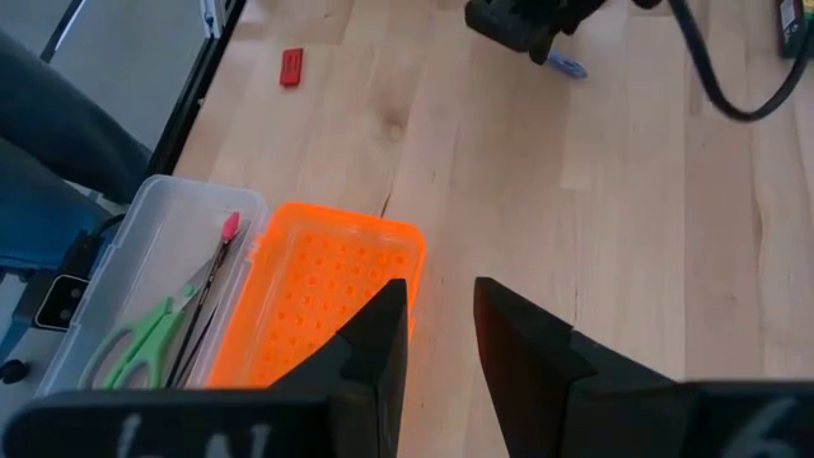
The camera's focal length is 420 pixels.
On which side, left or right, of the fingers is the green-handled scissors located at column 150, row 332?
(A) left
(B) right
(A)
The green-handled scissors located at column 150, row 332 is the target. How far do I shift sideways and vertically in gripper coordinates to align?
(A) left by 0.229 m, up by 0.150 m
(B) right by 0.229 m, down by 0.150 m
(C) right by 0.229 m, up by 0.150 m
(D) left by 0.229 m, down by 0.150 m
(D)
